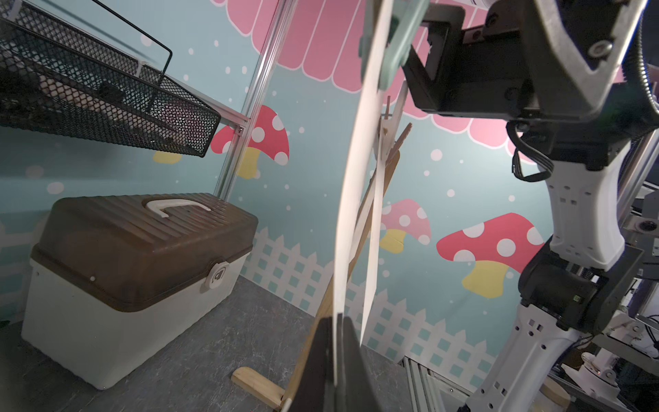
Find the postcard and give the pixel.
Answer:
(356, 178)

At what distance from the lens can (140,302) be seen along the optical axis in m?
0.312

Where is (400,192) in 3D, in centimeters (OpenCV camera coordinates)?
(19.9, -2.2, 67.4)

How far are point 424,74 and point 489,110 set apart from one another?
0.166ft

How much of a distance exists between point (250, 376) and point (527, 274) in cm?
50.8

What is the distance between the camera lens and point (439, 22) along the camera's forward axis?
15.8cm

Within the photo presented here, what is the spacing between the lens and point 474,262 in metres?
0.648

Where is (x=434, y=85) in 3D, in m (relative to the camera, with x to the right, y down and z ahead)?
(0.076, -0.080, 0.171)

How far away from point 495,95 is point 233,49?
2.192 ft

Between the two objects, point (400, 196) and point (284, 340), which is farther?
point (400, 196)

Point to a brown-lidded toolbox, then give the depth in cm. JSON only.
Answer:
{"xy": [136, 249], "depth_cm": 30.3}

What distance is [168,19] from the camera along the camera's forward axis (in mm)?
443

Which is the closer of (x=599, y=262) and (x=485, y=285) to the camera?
(x=599, y=262)

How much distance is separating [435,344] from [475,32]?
29.75 inches

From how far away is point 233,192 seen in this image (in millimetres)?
781

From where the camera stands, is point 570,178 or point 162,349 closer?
point 570,178

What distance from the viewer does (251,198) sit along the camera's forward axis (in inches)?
30.27

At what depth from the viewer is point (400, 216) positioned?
0.678 m

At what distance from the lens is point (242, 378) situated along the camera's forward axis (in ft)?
1.369
